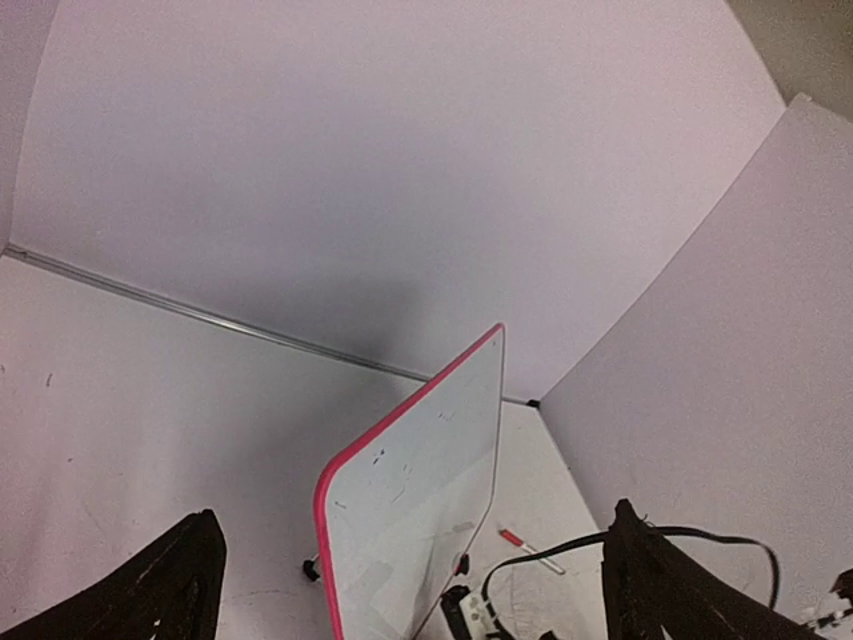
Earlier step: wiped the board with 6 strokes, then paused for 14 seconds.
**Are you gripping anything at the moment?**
No, my two dark fingers are wide apart with nothing held between them.

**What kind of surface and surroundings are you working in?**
I'm over a white, slightly scuffed surface enclosed by plain pale panels.

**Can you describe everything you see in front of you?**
A whiteboard with a pinkish-red edge stands upright on a white surface, with a few dark marks on its face. Behind it are plain pale walls, and to its right lie a red and white pen-like object and a black cable. My two dark gripper fingers show at the bottom of the view.

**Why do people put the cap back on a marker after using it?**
They do it to keep the ink in the tip from drying out.

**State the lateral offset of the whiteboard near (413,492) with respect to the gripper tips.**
left: 0.1 in

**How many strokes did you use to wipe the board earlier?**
6 strokes

